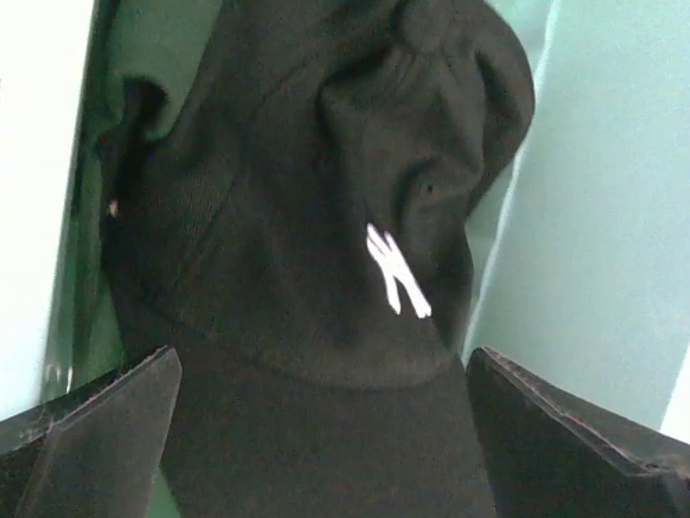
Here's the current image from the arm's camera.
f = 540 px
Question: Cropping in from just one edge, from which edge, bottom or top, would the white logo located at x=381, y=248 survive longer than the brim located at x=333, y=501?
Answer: bottom

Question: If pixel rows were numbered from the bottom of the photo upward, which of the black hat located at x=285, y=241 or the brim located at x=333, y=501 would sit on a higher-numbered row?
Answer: the black hat

